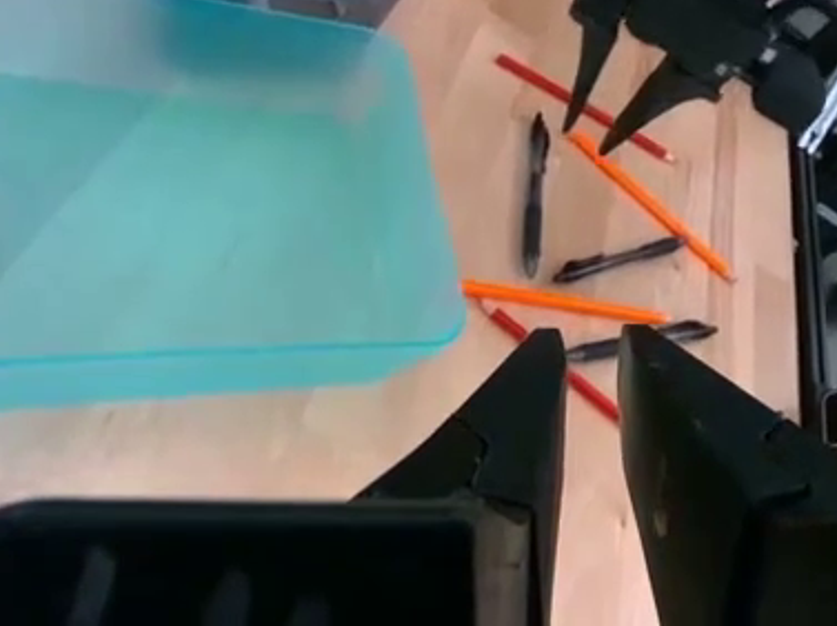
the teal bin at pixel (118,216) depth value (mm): 343
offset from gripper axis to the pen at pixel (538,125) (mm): right: 7; down: 50
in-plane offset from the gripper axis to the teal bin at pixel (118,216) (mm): left: 200; down: 54
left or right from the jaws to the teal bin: left
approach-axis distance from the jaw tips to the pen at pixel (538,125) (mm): 426
